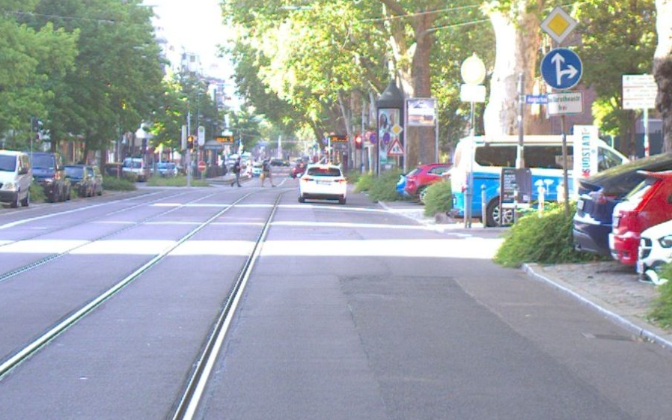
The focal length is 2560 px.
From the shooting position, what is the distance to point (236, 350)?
20896 millimetres

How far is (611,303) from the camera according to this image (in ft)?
92.9

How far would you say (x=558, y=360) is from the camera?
67.0 feet

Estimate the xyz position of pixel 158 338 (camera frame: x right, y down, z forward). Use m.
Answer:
(-1.51, 1.08, 21.78)

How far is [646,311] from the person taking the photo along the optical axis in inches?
1044

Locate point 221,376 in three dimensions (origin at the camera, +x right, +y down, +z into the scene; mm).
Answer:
(-829, 1195, 18483)

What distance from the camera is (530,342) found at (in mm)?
22492

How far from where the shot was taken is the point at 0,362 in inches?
756

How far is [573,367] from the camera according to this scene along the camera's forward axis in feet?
64.7

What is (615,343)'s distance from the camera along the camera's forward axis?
74.7ft

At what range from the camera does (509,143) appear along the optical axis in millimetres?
57383
